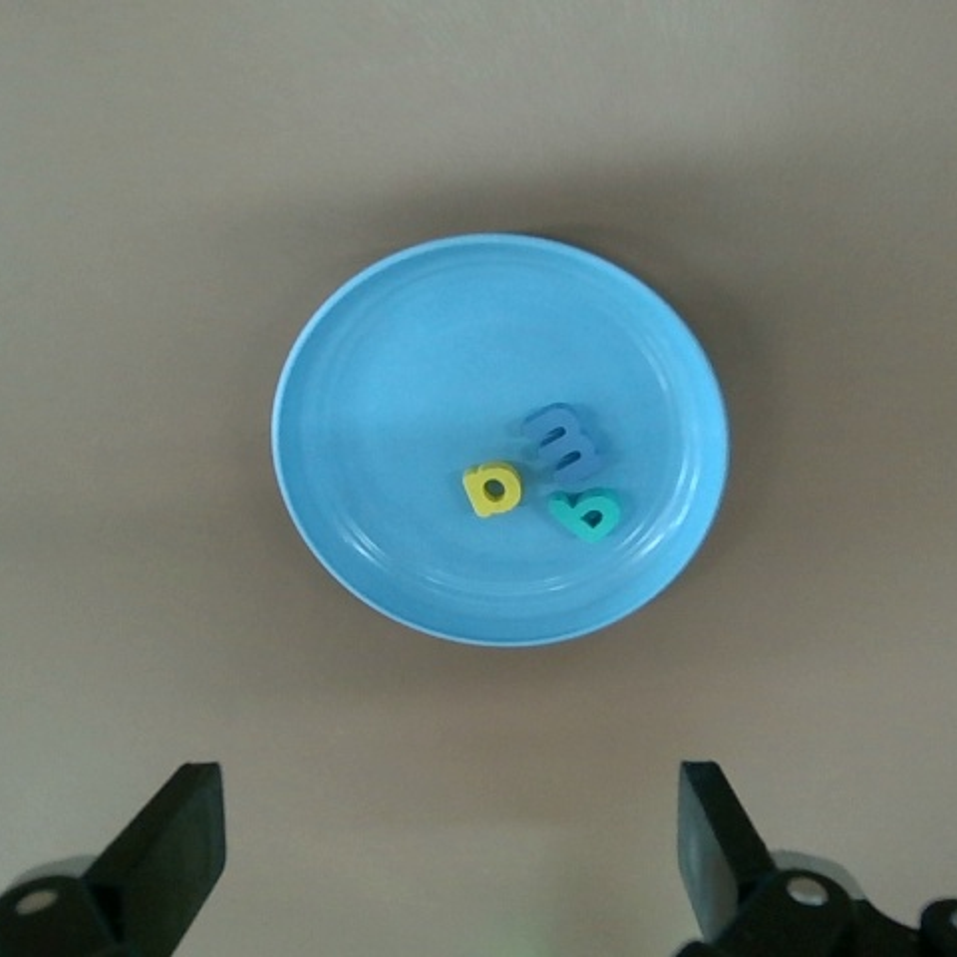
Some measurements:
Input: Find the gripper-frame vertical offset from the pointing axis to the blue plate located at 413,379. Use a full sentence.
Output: The up/down offset of the blue plate located at 413,379 from the tool axis, in the gripper frame, is 3.7 inches up.
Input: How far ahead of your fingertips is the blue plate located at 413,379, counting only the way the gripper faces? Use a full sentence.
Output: The approach-axis offset between the TCP and the blue plate located at 413,379 is 7.2 inches.
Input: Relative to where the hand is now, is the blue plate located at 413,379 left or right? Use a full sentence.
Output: The blue plate located at 413,379 is positioned to the gripper's left.
